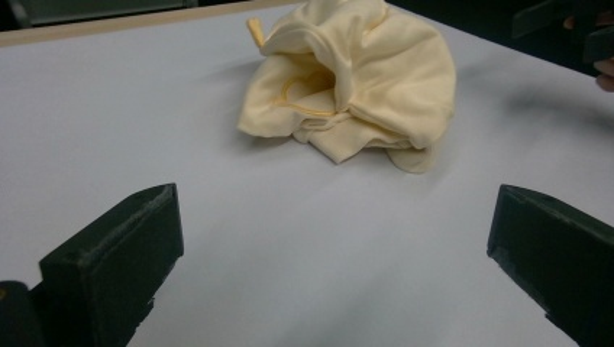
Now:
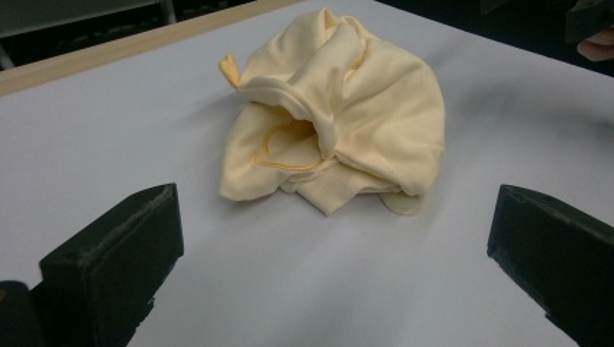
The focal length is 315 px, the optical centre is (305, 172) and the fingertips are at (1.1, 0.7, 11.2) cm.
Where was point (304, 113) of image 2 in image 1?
[325, 53]
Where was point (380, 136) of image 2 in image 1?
[392, 94]
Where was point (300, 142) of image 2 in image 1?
[317, 93]
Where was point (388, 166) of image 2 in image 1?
[399, 118]
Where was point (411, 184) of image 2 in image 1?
[420, 134]
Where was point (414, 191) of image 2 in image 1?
[422, 143]
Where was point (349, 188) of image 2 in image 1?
[360, 138]
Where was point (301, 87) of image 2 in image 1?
[326, 28]
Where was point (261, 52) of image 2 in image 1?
[286, 18]
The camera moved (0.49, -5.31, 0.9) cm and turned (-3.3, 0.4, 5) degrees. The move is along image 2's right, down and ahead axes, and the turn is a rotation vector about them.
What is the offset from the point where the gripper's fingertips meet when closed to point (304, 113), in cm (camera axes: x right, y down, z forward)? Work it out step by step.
In image 1: (325, 53)
Lens distortion: small
With the camera's turn undone = (325, 53) rotated by (3.3, -0.4, -5) degrees = (312, 31)
Shift in y = 31 - 113 = -82 px
Pixels from centre = 31 - 172 = -141 px
Depth = (focal length × move down - pixels from centre × move ahead) / shift = (315 × (-5.31) - (-141) × 0.9) / (-82) = (-1672.65 - (-126.9)) / (-82) = -1545.75 / (-82) = 18.9 cm
Right of the camera = (x - centre x) × depth / focal length = (304 - 305) × 18.9 / 315 = -0.1 cm
Down from the camera = (y - centre y) × depth / focal length = (113 - 172) × 18.9 / 315 = -3.5 cm
From the fingertips = (right, down, depth) - fingertips = (-0.1, -3.5, 18.9) - (1.1, 0.7, 11.2) = (-1.2, -4.2, 7.7) cm
Between the fingers? no
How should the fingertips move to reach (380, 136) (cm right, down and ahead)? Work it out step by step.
In image 1: (392, 94)
Lens distortion: small
With the camera's turn undone = (392, 94) rotated by (3.3, -0.4, -5) degrees = (383, 67)
Shift in y = 67 - 136 = -69 px
Pixels from centre = 67 - 172 = -105 px
Depth = (focal length × move down - pixels from centre × move ahead) / shift = (315 × (-5.31) - (-105) × 0.9) / (-69) = (-1672.65 - (-94.5)) / (-69) = -1578.15 / (-69) = 22.9 cm
Right of the camera = (x - centre x) × depth / focal length = (380 - 305) × 22.9 / 315 = 5.5 cm
Down from the camera = (y - centre y) × depth / focal length = (136 - 172) × 22.9 / 315 = -2.6 cm
From the fingertips = (right, down, depth) - fingertips = (5.5, -2.6, 22.9) - (1.1, 0.7, 11.2) = (4.4, -3.3, 11.7) cm
Between the fingers? no
